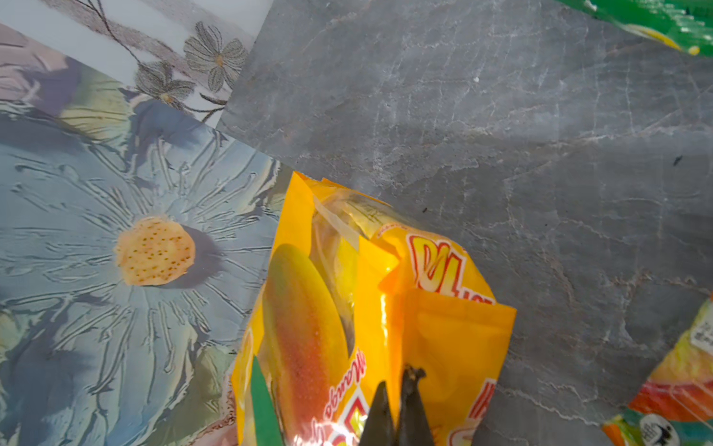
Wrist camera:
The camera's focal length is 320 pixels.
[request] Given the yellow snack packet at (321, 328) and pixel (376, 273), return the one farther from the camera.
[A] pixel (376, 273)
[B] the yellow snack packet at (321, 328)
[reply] B
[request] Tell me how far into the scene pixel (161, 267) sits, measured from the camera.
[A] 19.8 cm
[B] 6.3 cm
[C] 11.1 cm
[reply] A
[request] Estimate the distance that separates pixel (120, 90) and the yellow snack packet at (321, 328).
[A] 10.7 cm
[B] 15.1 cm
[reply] B
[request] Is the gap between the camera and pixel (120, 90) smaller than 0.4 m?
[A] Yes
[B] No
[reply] A
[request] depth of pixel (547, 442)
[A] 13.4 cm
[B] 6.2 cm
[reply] A
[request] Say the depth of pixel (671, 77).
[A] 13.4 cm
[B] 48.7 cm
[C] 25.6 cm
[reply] A
